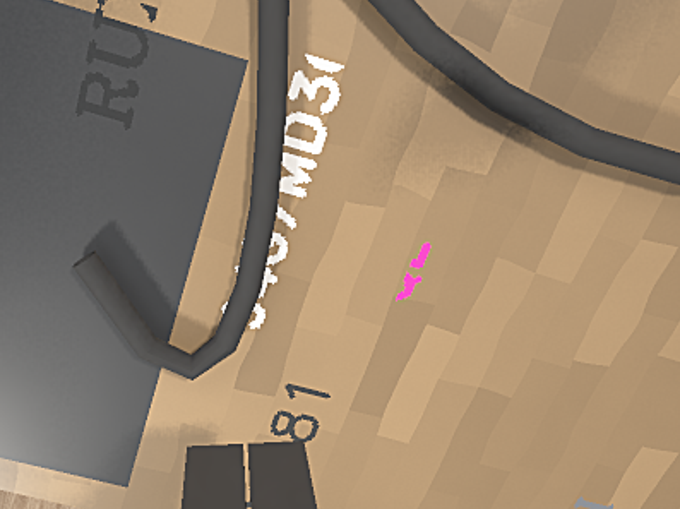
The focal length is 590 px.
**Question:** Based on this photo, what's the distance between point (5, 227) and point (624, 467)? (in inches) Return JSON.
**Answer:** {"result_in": 7.1}

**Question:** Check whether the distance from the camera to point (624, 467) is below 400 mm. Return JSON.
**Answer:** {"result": true}

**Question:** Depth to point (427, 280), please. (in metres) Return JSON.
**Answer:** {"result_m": 0.153}

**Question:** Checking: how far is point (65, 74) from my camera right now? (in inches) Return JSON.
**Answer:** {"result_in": 4.8}

